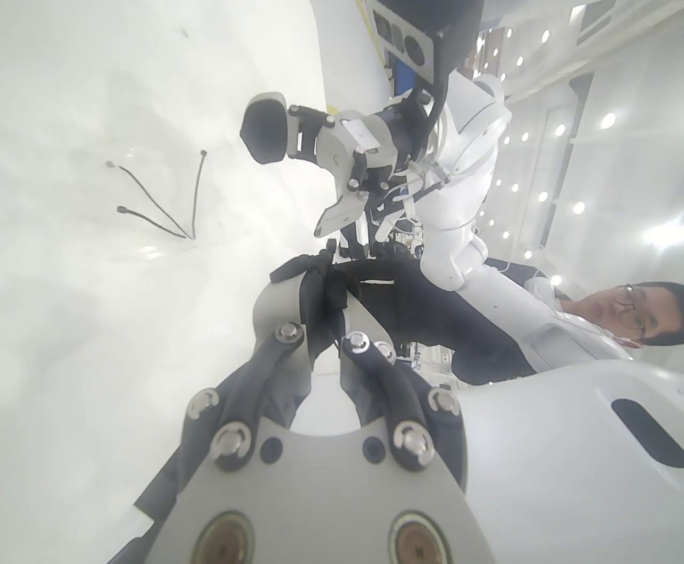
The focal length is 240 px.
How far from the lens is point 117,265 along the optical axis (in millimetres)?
219

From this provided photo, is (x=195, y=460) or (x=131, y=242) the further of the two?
(x=131, y=242)

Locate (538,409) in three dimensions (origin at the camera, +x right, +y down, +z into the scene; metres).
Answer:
(0.259, 0.160, 0.294)

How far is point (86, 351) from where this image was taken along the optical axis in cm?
20.0

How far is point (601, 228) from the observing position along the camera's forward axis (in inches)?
152.74

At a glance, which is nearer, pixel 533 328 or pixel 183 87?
pixel 183 87

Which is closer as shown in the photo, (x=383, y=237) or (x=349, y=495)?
(x=349, y=495)

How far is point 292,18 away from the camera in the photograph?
48.8cm

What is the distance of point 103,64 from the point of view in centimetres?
20.5

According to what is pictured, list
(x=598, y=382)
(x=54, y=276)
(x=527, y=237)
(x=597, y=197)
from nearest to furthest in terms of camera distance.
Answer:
(x=54, y=276) → (x=598, y=382) → (x=597, y=197) → (x=527, y=237)

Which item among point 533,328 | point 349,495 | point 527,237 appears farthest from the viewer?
point 527,237

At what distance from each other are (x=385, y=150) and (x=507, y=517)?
0.377 m

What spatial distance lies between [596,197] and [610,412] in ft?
18.779

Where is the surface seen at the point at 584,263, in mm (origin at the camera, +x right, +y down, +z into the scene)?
(4413, -295, 4115)

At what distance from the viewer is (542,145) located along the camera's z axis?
4839 millimetres

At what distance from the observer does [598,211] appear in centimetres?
391.1

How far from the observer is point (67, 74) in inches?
7.25

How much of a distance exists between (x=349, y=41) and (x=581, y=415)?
3.935m

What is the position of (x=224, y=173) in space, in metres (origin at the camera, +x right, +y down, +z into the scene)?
(-0.146, -0.149, 0.331)

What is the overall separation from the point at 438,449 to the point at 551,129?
6.975 m

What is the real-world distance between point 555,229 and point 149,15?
637.4 cm

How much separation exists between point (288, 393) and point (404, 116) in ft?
0.843

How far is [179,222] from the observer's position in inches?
10.73
